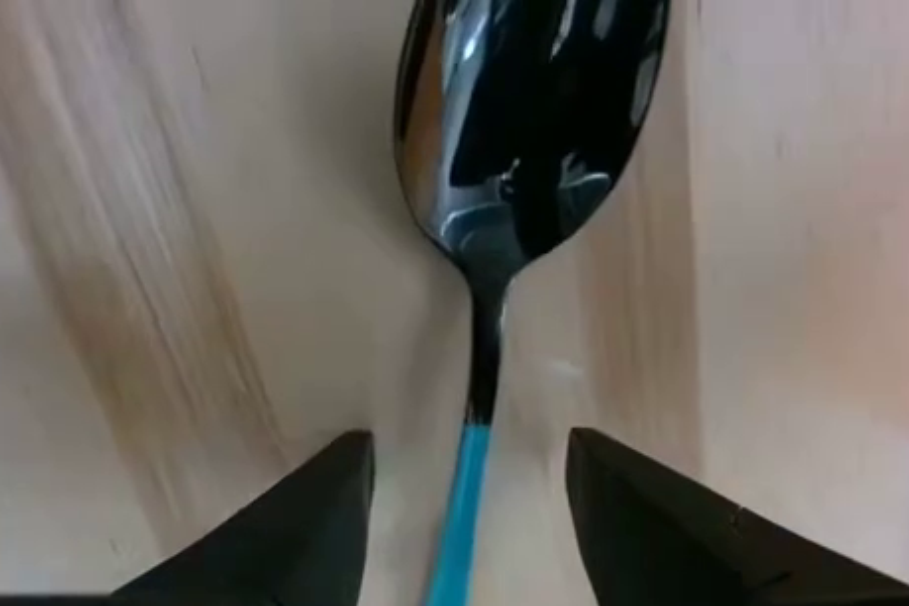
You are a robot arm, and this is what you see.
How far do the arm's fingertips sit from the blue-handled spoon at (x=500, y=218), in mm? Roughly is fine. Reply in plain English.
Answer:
Measured from the fingertips, the blue-handled spoon at (x=500, y=218) is 42 millimetres away.
